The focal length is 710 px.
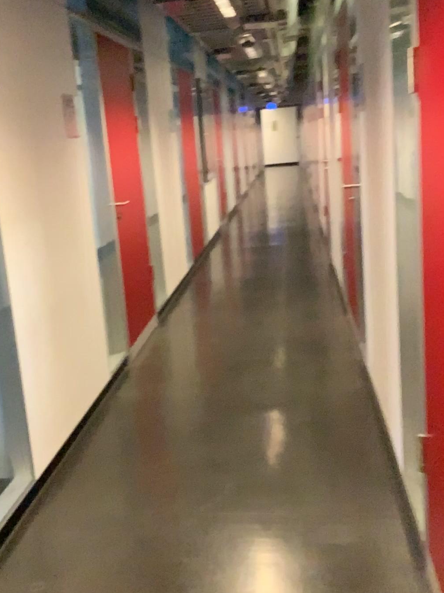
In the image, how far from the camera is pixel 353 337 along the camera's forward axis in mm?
4826

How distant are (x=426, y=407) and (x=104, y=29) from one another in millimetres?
3238

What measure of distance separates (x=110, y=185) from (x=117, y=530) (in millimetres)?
2381

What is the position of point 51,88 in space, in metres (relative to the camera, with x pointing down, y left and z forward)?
(-1.00, 0.83, 3.39)

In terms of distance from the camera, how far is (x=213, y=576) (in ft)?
7.80

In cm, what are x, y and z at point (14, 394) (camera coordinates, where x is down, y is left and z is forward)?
(40, 85, 288)

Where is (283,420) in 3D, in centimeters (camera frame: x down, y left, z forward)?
(62, -31, 360)

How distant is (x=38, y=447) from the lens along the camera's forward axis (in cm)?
307

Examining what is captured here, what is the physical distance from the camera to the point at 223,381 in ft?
13.9

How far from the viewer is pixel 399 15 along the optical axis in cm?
217

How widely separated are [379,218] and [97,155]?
186 centimetres

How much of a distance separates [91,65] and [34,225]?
4.51 feet

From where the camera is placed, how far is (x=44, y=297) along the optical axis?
318cm

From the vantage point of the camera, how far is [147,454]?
334 centimetres

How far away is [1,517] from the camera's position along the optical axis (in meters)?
2.74

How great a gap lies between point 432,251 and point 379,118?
1151mm

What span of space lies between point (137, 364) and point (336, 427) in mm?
1629

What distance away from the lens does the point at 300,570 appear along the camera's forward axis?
2.39 metres
